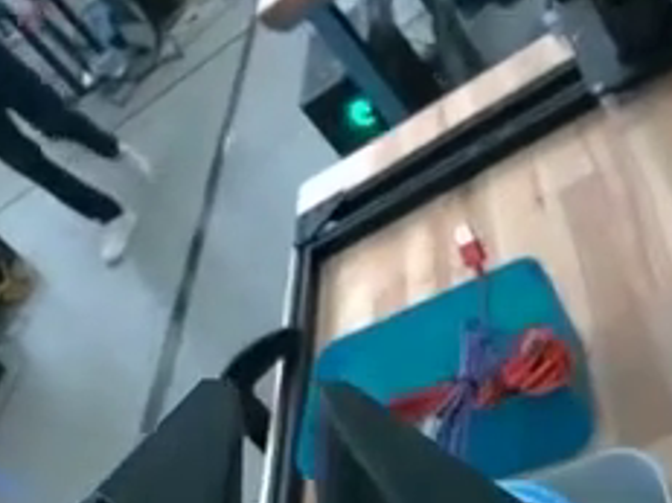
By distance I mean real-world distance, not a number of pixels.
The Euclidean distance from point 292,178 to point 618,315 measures 9.6 ft.
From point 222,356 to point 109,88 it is 11.4 ft.
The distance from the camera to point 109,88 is 19.5 ft.
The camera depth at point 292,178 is 11.7 ft.
